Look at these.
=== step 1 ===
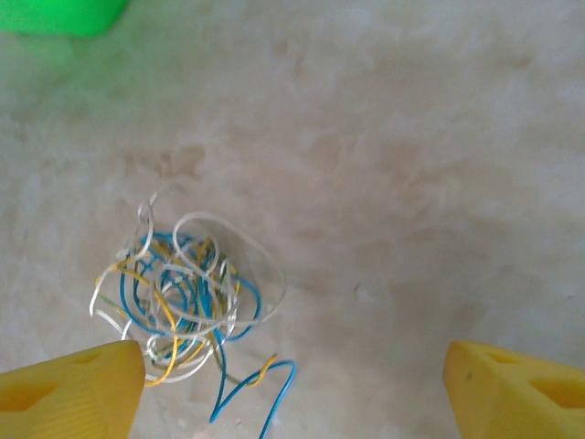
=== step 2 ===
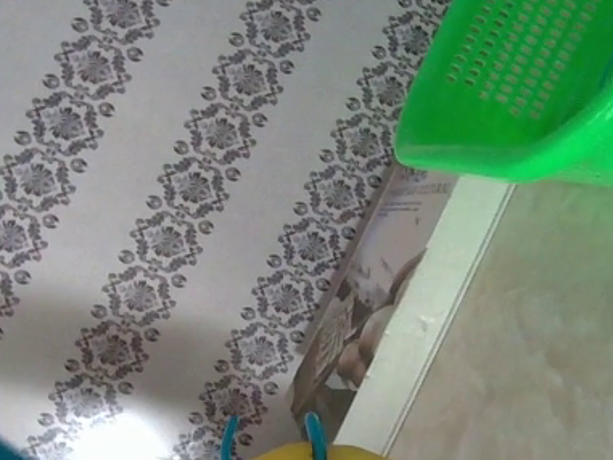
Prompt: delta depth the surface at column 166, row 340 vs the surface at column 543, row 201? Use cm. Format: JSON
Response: {"value_cm": 23.2}

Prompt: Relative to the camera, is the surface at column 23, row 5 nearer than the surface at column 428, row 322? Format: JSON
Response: {"value": false}

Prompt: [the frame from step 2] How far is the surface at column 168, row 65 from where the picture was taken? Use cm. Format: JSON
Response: {"value_cm": 61.6}

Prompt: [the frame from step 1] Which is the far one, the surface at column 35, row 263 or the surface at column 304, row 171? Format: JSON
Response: {"value": "surface at column 35, row 263"}

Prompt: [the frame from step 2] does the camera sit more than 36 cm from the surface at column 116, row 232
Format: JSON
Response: {"value": true}

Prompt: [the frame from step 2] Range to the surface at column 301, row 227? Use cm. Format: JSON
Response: {"value_cm": 64.9}

